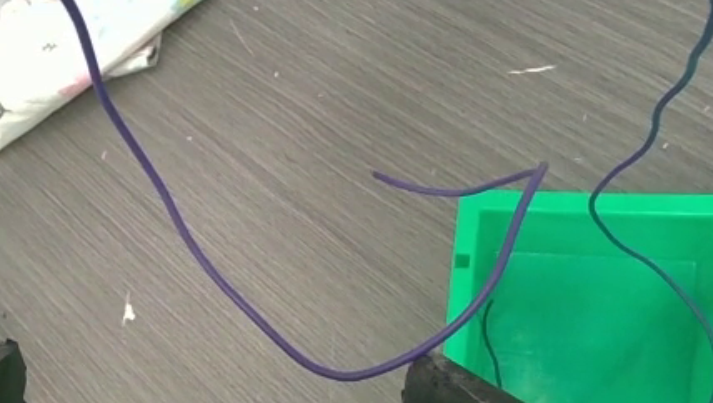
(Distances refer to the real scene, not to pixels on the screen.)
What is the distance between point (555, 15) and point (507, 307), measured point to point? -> The distance from point (555, 15) to point (507, 307) is 0.175 metres.
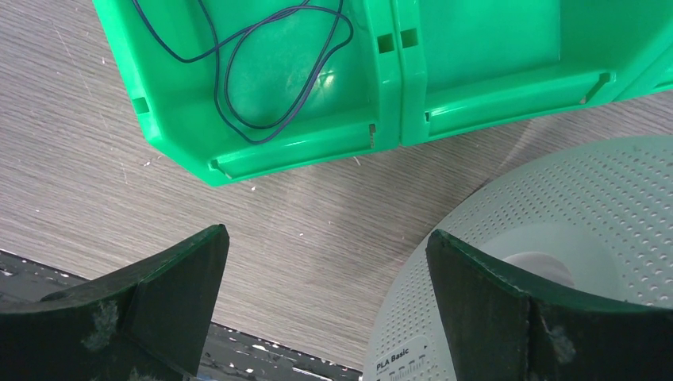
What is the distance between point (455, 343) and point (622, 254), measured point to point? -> The distance from point (455, 343) to point (622, 254) is 0.075 metres.
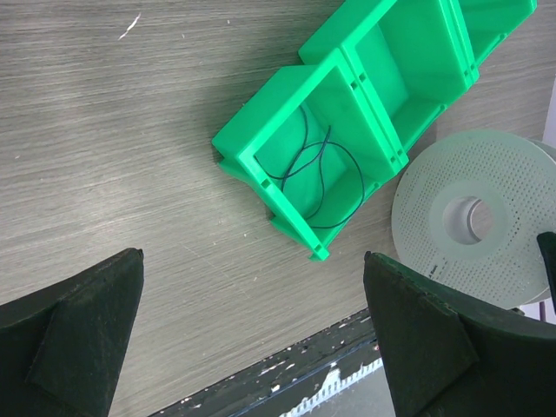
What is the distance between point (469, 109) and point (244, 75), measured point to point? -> The distance from point (469, 109) to point (244, 75) is 0.358 metres.
